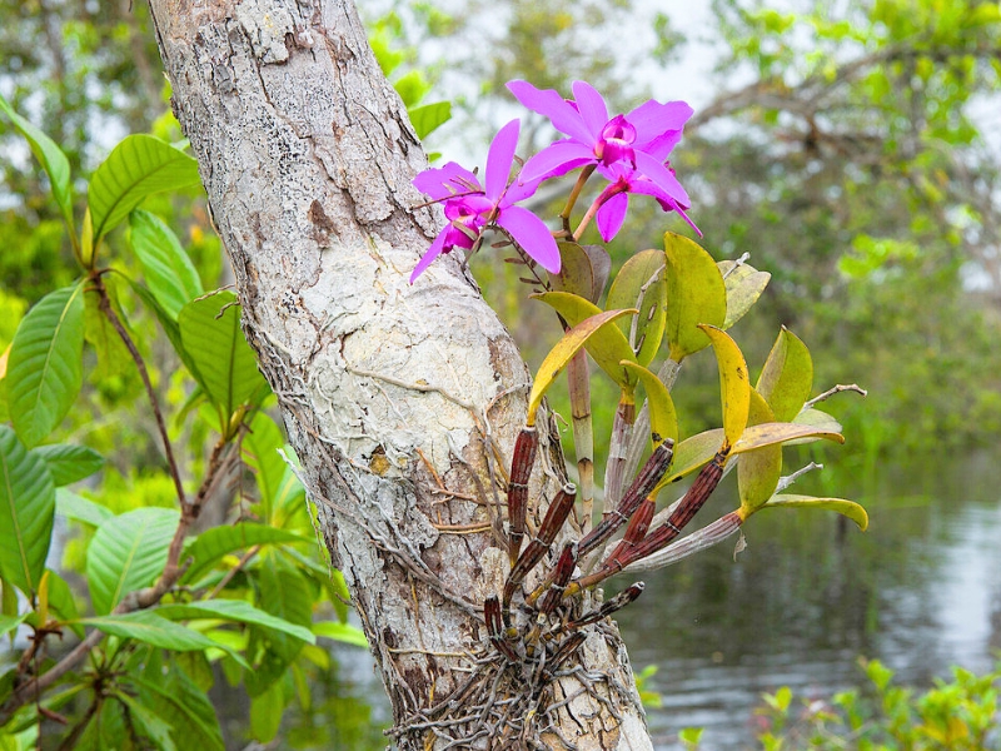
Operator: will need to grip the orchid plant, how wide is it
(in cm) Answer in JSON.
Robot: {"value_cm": 30.7}
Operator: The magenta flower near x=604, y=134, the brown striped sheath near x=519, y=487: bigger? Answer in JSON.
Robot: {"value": "magenta flower"}
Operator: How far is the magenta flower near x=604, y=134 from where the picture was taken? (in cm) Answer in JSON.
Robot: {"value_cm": 78.1}
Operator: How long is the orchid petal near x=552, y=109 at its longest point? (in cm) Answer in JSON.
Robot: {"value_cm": 5.9}
